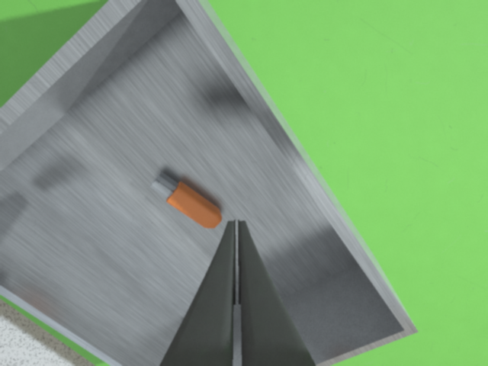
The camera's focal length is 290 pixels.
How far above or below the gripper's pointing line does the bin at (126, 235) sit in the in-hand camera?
Down 80 mm

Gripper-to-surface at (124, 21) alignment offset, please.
Left 42 mm; up 71 mm

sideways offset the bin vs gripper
Left 90 mm

